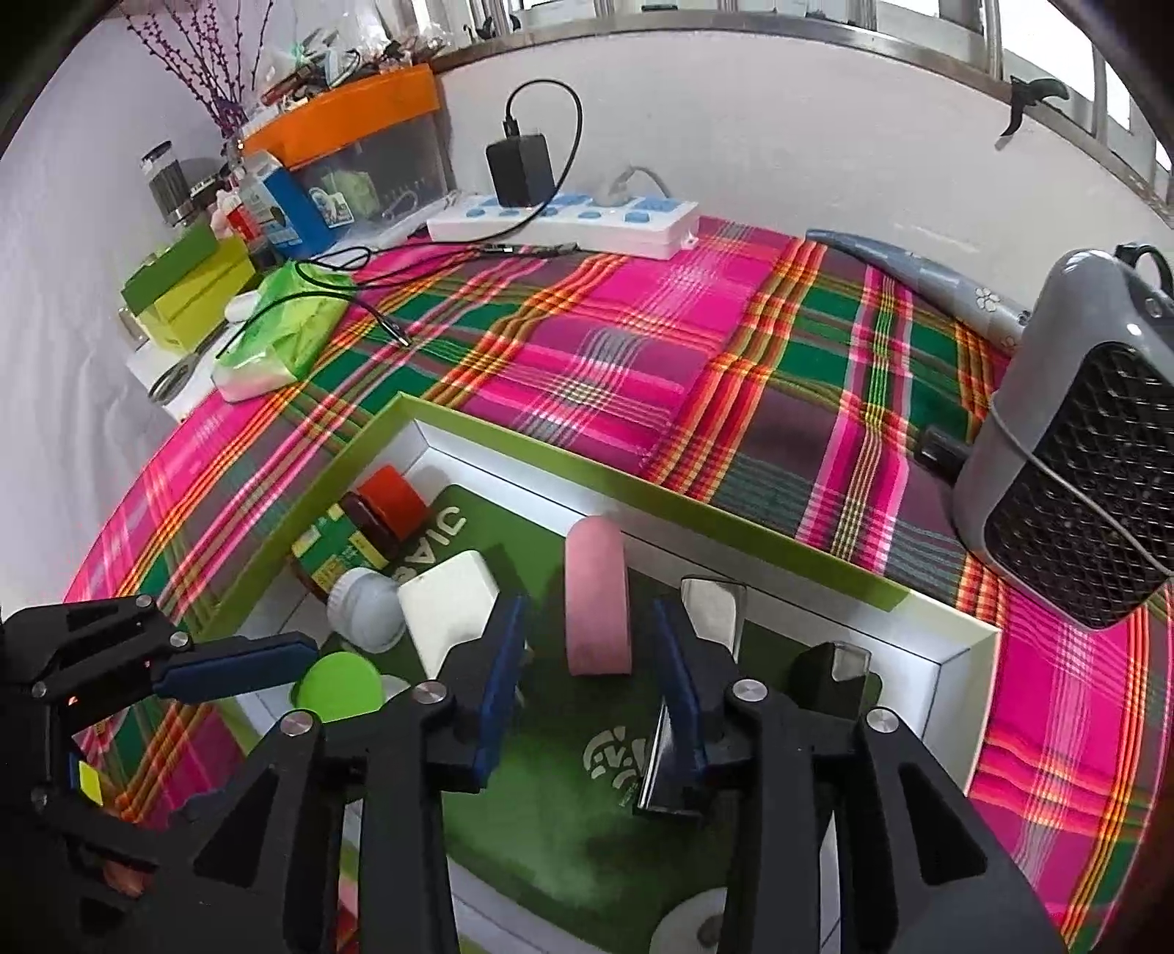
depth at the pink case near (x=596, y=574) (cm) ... 13
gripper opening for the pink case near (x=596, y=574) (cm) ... 2
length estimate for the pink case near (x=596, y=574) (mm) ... 48
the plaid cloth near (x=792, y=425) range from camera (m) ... 0.18
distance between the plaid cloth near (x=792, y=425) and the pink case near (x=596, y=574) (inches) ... 4
